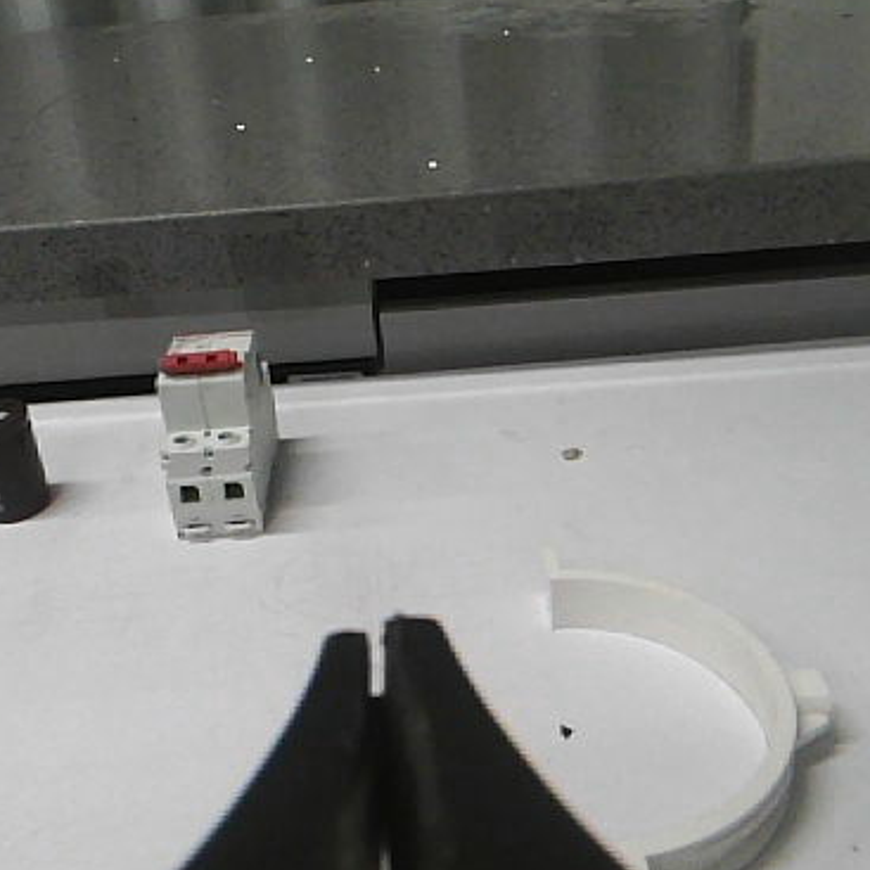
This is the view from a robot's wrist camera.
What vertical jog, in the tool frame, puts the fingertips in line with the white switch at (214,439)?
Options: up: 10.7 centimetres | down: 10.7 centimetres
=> down: 10.7 centimetres
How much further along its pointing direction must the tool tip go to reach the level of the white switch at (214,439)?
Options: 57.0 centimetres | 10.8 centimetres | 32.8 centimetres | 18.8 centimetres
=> 32.8 centimetres
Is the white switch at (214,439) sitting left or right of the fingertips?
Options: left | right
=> left
